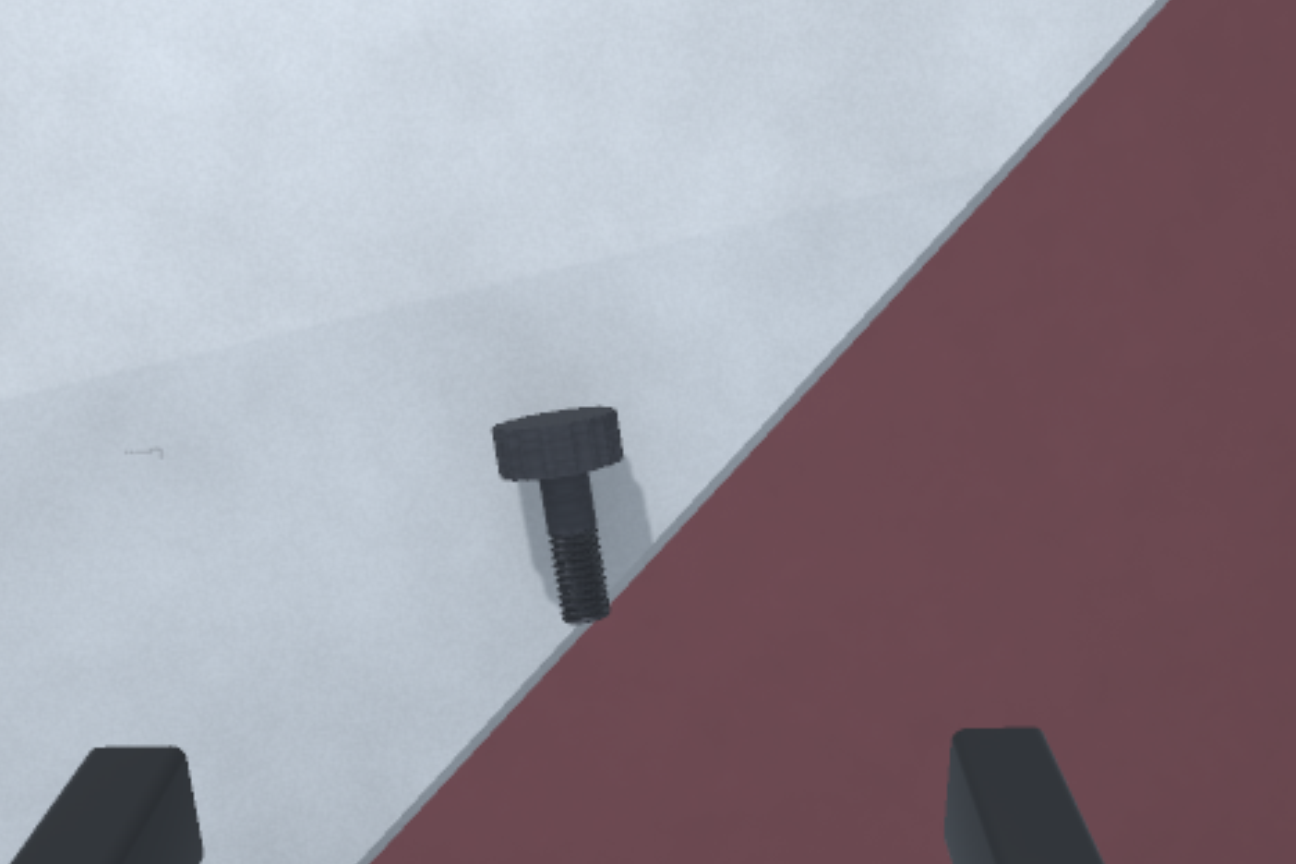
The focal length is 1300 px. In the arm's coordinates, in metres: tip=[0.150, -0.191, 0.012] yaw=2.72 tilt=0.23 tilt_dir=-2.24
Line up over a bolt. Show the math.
Bolt: pixel (566, 491)
Spot straight below the gripper: (585, 588)
Error right in the image: about -0.002 m
Error up in the image: about 0.015 m
Image right, in the arm's axes = (cos(yaw), sin(yaw)) = (cos(2.72), sin(2.72)) = (-0.912, 0.409)
Image up, in the arm's axes = (-sin(yaw), cos(yaw)) = (-0.409, -0.912)
Move = error right * image right + error up * image up = -0.002 * (-0.912, 0.409) + 0.015 * (-0.409, -0.912) = (-0.004, -0.014) m
New position = tip + move = (0.150, -0.191) + (-0.004, -0.014) = (0.146, -0.205) m
Length of the move = sqrt((-0.004)^2 + (-0.014)^2) = 0.015 m
Already lined up (within 0.02 m)? 0.015 < 0.02, so yes
